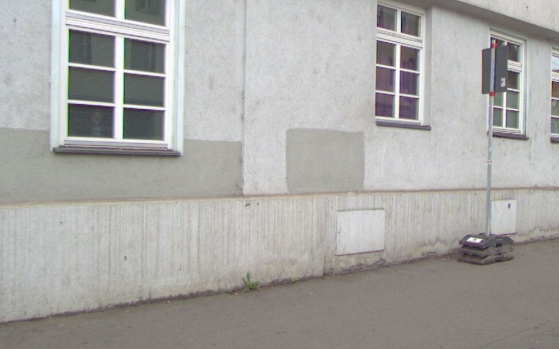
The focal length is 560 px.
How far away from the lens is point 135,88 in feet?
18.2

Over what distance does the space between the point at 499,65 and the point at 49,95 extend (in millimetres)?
5724

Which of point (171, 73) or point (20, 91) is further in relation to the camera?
point (171, 73)

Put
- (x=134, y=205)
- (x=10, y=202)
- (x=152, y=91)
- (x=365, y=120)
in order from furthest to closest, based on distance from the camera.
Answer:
(x=365, y=120), (x=152, y=91), (x=134, y=205), (x=10, y=202)

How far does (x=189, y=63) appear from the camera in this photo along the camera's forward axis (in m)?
5.77

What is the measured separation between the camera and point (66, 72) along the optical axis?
5.20 m

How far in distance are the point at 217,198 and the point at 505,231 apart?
525cm

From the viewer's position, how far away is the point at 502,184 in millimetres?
8839

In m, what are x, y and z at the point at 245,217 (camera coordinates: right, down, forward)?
(-0.34, 0.44, 5.95)

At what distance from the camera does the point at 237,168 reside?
19.9ft

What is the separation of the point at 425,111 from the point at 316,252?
9.18ft

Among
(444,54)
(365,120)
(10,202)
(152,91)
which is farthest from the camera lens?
(444,54)

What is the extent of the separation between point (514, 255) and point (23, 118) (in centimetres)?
634

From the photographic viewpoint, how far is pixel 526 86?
30.7 feet

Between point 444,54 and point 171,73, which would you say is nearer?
point 171,73

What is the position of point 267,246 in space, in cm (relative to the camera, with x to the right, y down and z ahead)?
(-12, 75, 610)

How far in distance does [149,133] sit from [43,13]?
136 cm

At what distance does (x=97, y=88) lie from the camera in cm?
534

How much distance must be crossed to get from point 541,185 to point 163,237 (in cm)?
698

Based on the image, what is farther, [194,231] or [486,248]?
[486,248]

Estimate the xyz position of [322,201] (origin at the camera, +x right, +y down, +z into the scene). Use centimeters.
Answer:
(51, 30, 652)

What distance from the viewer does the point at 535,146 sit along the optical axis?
9439mm

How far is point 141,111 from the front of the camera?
18.4 ft
